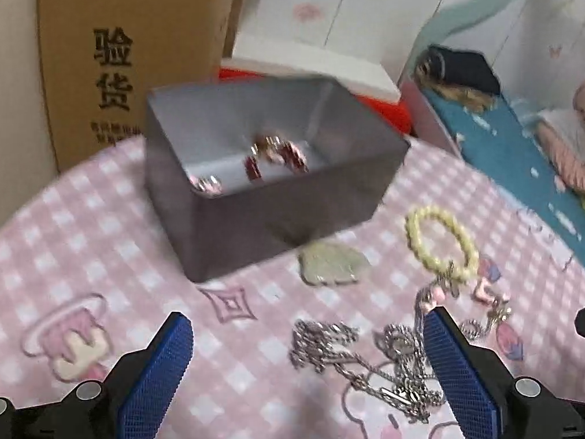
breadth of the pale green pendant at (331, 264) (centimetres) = 3
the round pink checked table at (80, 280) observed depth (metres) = 0.17
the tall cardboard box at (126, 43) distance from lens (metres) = 0.65
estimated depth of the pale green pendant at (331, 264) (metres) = 0.22
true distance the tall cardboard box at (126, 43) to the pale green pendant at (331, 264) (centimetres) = 74
